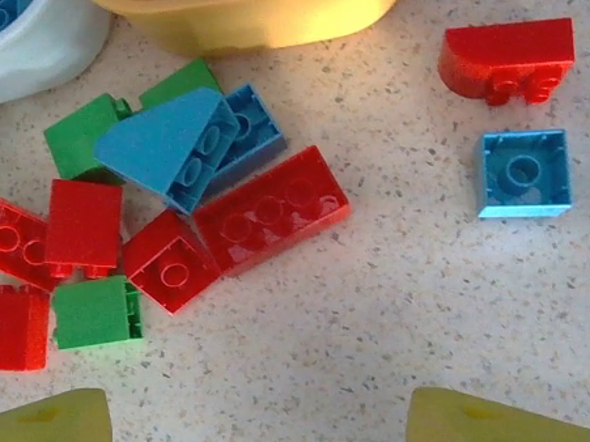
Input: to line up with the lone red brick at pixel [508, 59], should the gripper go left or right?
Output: right
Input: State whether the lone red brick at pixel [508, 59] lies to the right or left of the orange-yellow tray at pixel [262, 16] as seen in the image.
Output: right
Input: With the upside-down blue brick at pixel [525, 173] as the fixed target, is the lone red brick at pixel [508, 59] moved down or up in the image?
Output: down
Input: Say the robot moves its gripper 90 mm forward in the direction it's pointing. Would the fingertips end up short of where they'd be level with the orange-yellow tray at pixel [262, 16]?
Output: Yes
